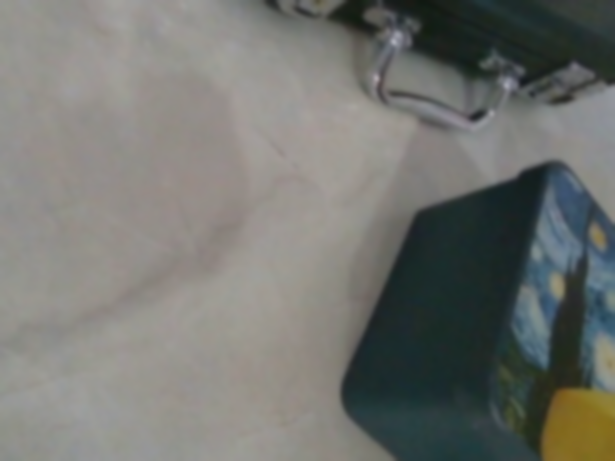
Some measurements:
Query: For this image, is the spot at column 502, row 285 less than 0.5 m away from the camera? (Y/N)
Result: Y.
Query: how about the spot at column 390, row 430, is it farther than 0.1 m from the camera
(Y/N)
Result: Y.
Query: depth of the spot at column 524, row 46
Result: 0.344 m.
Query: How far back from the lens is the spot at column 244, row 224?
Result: 0.246 m.
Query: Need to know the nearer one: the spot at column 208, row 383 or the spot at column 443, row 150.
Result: The spot at column 208, row 383.
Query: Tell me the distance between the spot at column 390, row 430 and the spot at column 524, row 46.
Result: 0.226 m.
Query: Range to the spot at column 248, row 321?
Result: 0.236 m.
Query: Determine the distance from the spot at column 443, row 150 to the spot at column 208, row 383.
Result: 0.201 m.
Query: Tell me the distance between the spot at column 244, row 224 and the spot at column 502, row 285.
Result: 0.102 m.
